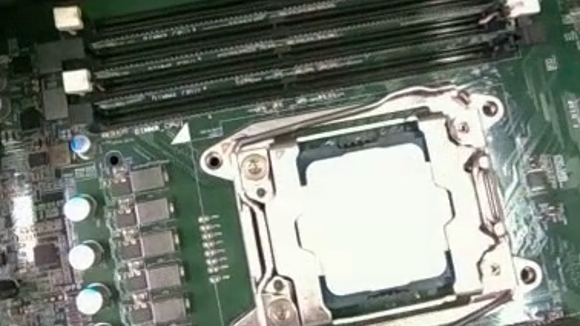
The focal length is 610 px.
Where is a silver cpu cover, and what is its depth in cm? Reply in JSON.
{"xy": [367, 202], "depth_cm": 19.2}
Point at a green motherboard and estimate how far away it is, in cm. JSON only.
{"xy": [23, 134], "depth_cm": 19.8}
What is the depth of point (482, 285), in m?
0.193
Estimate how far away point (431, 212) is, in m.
0.193
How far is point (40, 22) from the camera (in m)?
0.203
